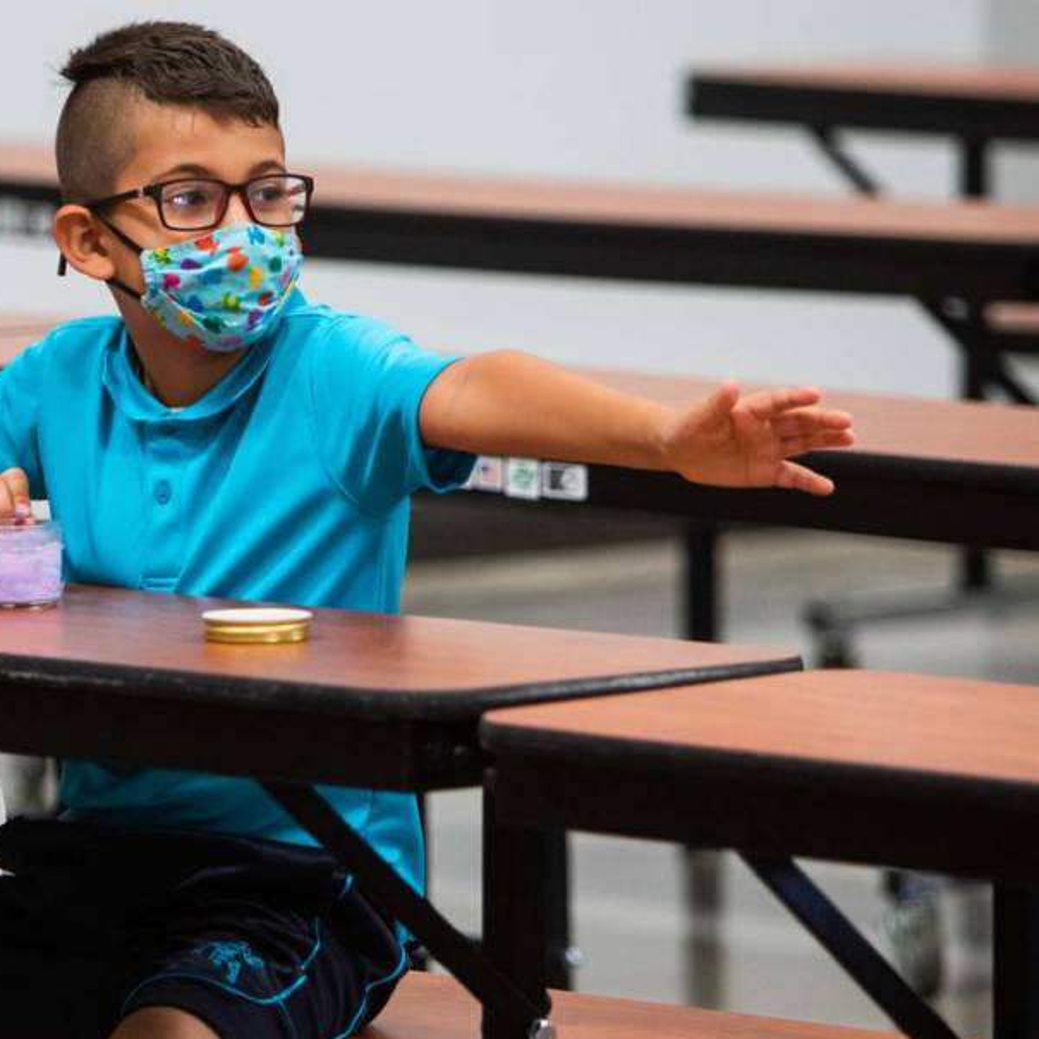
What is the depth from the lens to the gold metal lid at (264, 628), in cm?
489.8
